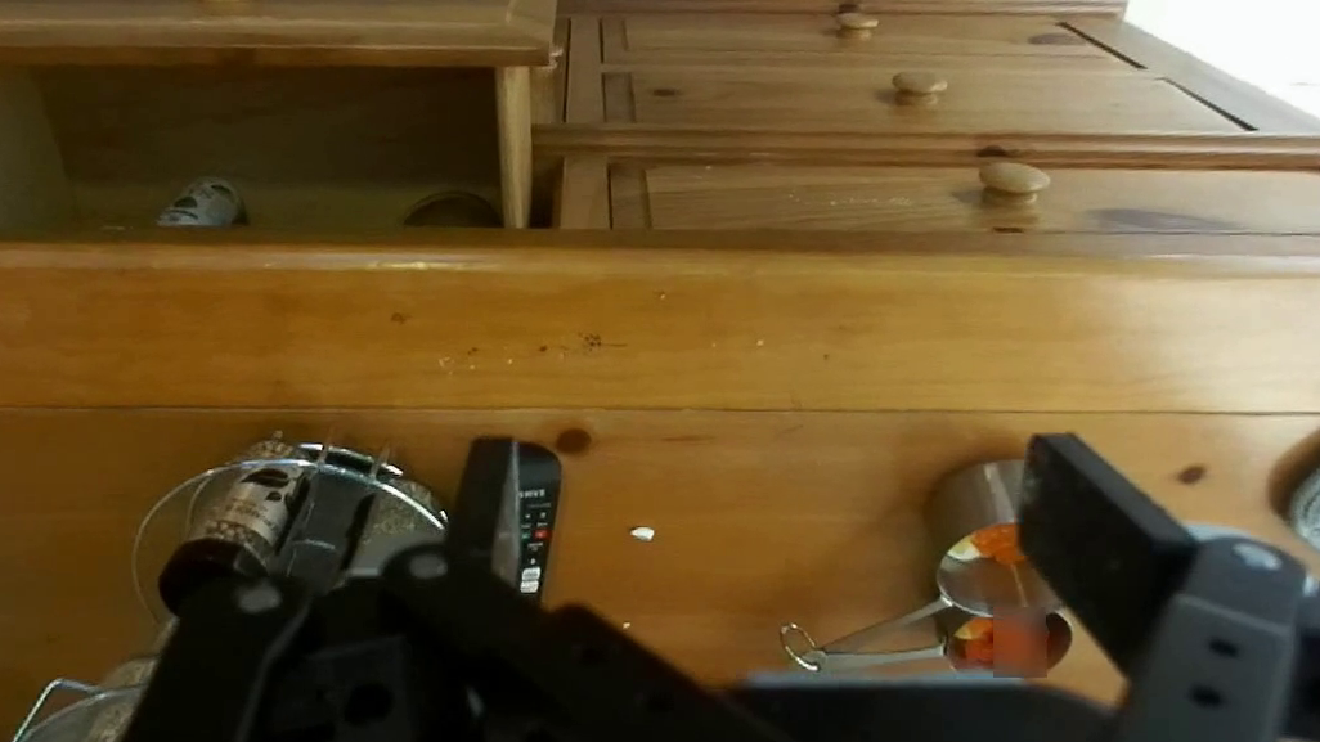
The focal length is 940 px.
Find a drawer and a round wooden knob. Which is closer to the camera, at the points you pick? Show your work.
Drawer: pixel (669, 97), depth ≈ 81.1 cm
Round wooden knob: pixel (1011, 180), depth ≈ 63.1 cm
Comparison: 63.1 < 81.1
Answer: round wooden knob
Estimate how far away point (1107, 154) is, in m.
0.715
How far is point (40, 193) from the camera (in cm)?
64.2
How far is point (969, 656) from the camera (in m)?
0.546
